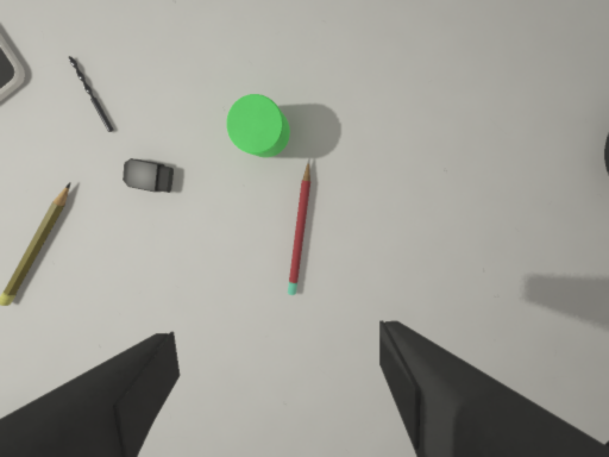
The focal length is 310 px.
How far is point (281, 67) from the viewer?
0.235 metres

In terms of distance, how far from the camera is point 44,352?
11.52 inches

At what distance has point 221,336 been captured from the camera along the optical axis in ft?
0.903

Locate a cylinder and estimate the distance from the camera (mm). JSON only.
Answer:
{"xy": [257, 126], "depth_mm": 208}

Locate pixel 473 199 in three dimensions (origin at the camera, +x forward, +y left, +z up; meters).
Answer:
(0.240, -0.132, 0.023)

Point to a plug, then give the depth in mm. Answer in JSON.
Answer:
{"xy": [148, 175], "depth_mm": 246}

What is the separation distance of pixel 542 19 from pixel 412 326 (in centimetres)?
24.6

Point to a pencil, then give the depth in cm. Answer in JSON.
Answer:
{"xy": [35, 248], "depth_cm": 26.7}

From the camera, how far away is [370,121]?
0.776 ft

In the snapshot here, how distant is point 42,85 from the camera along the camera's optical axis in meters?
0.252

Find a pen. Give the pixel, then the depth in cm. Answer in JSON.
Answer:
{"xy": [300, 231], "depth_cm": 24.7}

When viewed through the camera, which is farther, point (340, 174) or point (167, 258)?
point (167, 258)

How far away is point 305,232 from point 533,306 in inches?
7.63

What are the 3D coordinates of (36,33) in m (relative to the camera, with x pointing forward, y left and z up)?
(0.246, 0.214, 0.155)

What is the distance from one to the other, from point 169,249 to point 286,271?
0.337ft

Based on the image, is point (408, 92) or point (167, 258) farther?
point (167, 258)

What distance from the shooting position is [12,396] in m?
0.303

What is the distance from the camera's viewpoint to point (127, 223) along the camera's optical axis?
0.870ft

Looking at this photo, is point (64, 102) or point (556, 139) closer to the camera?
point (556, 139)

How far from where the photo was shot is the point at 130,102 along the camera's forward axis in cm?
24.9

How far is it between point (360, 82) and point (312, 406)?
27.7 centimetres
